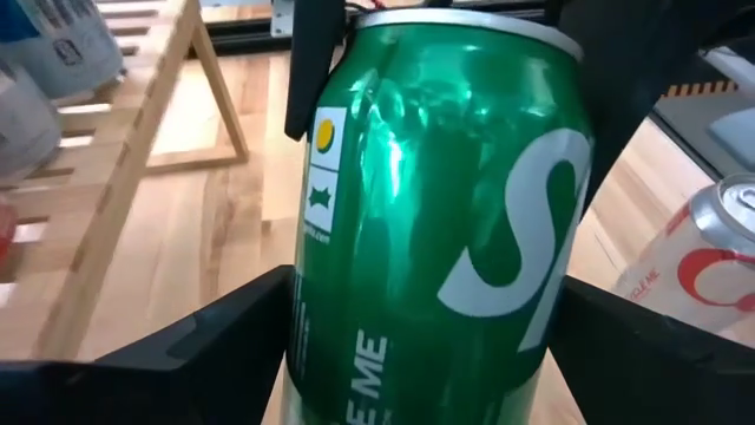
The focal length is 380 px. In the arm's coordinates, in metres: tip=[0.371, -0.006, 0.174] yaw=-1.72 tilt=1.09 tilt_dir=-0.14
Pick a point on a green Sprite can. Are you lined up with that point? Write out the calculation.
Green Sprite can: at (450, 155)
Spot straight below the gripper: (416, 282)
Offset right in the picture ≈ 0.002 m
Offset up in the picture ≈ -0.010 m, ignoring height (the point only appears above the landing spot because of the viewpoint)
Picture right, in the arm's axes = (cos(yaw), sin(yaw)) = (cos(-1.72), sin(-1.72)) = (-0.149, -0.989)
Picture up, in the arm's axes = (-sin(yaw), cos(yaw)) = (0.989, -0.149)
Move = offset right * picture right + offset up * picture up = 0.002 * (-0.149, -0.989) + (-0.010) * (0.989, -0.149) = (-0.010, 0.000) m
Target = tip + move = (0.371, -0.006) + (-0.010, 0.000) = (0.361, -0.006) m
Length of the move = sqrt((-0.010)^2 + 0.000^2) = 0.010 m
Lined up (within 0.02 m)? 0.010 < 0.02, so yes
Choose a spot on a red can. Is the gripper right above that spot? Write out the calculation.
Red can: at (688, 279)
Spot straight below the gripper: (416, 282)
Offset right in the picture ≈ 0.170 m
Offset up in the picture ≈ 0.064 m
Picture right, in the arm's axes = (cos(yaw), sin(yaw)) = (cos(-1.72), sin(-1.72)) = (-0.149, -0.989)
Picture up, in the arm's axes = (-sin(yaw), cos(yaw)) = (0.989, -0.149)
Move = offset right * picture right + offset up * picture up = 0.170 * (-0.149, -0.989) + 0.064 * (0.989, -0.149) = (0.038, -0.178) m
Target = tip + move = (0.371, -0.006) + (0.038, -0.178) = (0.409, -0.184) m
Length of the move = sqrt(0.038^2 + (-0.178)^2) = 0.182 m
Lined up (within 0.02 m)? 0.182 >= 0.02, so no
